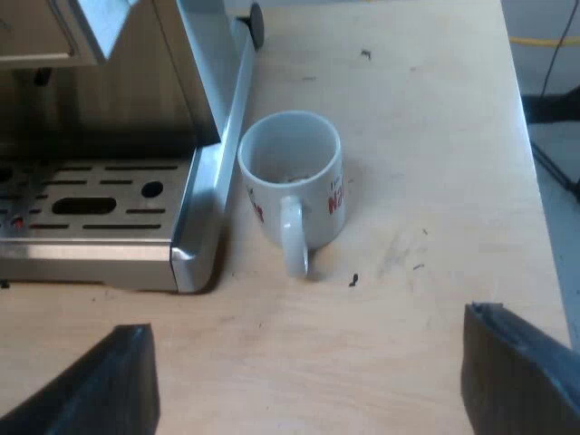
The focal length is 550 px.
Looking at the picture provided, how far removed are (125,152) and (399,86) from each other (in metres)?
0.295

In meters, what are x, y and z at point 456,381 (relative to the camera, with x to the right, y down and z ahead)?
(0.117, 0.114, 0.411)

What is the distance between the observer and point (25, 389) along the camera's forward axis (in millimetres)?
444

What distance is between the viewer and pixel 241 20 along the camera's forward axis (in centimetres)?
62.5

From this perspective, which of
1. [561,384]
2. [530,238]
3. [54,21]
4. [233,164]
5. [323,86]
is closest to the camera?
[561,384]

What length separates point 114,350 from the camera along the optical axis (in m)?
0.096

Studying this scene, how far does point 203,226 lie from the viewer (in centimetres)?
45.6

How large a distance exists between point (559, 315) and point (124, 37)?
396mm

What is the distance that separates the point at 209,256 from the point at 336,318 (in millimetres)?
117

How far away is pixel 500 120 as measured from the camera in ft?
1.829

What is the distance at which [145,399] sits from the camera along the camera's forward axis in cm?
10.4

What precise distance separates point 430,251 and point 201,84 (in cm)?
24.0

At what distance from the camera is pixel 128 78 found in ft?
1.492

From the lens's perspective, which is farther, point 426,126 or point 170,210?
point 426,126

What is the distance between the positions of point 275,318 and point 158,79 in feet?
0.715

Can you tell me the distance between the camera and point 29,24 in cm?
28.9

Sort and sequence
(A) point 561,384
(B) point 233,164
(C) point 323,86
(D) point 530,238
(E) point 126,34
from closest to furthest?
(A) point 561,384, (E) point 126,34, (D) point 530,238, (B) point 233,164, (C) point 323,86

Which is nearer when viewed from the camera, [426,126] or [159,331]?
[159,331]

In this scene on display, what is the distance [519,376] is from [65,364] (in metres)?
0.437

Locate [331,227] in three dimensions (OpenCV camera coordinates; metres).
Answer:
(0.029, 0.000, 0.479)

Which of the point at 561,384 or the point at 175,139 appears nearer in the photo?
the point at 561,384

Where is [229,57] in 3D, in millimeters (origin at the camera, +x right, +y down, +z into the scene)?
(-67, -166, 543)

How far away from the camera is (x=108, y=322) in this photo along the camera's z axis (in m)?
0.471
